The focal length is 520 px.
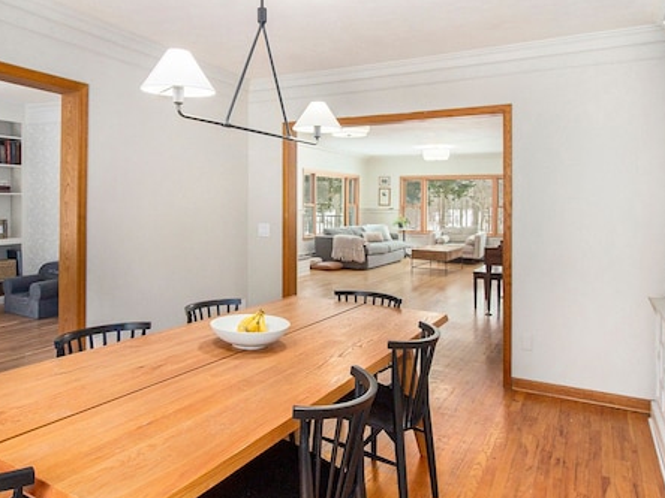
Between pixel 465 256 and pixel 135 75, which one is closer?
pixel 135 75

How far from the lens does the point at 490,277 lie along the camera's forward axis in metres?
6.44

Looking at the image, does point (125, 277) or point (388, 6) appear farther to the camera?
point (125, 277)

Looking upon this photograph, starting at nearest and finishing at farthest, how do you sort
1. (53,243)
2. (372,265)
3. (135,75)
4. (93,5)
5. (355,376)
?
(355,376) < (93,5) < (135,75) < (53,243) < (372,265)

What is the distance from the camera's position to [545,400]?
12.6 feet

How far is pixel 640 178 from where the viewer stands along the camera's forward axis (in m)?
3.61

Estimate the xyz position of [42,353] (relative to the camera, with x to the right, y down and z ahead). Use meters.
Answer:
(-2.54, 0.92, 4.40)

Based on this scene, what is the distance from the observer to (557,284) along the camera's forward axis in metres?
3.87

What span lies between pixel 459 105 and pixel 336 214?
28.5 feet

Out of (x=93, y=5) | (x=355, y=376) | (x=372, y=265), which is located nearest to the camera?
(x=355, y=376)

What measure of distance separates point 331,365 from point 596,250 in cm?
255

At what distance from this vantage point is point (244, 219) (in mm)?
4917

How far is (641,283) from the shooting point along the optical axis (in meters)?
3.66

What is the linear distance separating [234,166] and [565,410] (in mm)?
3256

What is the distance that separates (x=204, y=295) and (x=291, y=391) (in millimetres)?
2839

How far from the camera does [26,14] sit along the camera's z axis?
111 inches

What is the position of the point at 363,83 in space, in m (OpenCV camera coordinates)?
(0.25, -1.42, 4.41)

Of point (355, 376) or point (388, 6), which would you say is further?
point (388, 6)

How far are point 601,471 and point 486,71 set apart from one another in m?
2.75

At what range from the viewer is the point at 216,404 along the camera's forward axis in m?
1.60

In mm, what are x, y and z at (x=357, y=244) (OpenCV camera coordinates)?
(478, -100, 10599)

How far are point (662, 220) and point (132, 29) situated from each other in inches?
148

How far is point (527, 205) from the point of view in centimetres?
392
